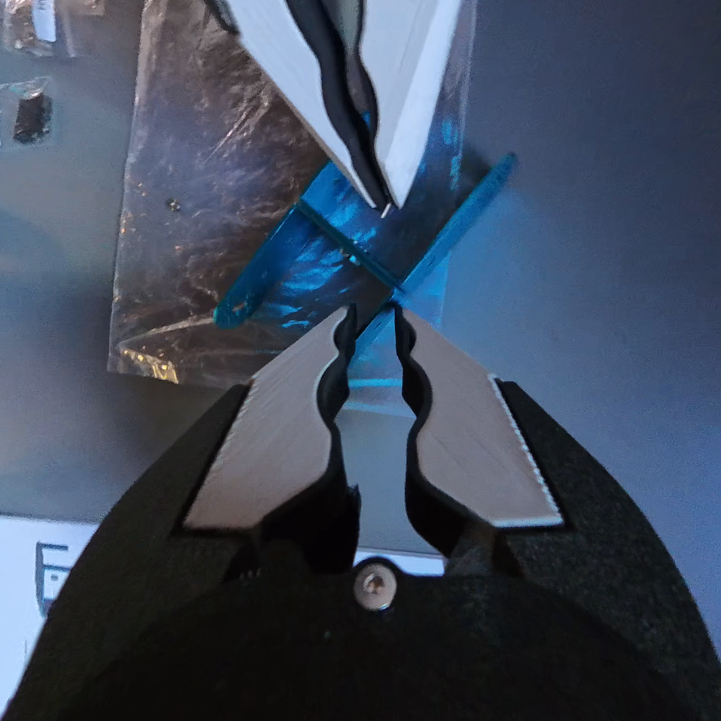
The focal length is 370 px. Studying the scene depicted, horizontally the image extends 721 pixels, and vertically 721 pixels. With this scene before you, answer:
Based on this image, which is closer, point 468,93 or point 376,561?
point 376,561

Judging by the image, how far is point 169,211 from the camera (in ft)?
0.645

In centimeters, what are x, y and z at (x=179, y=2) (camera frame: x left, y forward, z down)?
(9.3, 19.0, -18.6)

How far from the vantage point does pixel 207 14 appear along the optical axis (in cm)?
18.6

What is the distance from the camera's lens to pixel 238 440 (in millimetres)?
81

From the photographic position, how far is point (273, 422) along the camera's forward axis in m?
0.085

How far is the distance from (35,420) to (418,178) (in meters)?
0.250

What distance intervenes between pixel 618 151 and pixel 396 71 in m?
0.099

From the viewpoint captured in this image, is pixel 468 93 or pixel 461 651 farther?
pixel 468 93

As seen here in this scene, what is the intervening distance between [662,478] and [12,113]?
37.9 centimetres

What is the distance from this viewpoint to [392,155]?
0.374 feet

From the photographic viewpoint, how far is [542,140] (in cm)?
14.2

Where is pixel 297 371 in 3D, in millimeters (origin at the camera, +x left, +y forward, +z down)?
(16, 100, 3)

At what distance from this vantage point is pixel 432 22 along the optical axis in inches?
3.28

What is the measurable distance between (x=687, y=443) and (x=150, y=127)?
285 mm

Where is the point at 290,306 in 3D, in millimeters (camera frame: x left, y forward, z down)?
(32, 178, -26)

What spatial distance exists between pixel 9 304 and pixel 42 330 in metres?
0.030

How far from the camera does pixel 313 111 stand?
0.111 m

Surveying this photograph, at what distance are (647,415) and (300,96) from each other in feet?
0.533

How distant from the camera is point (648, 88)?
13.0 cm
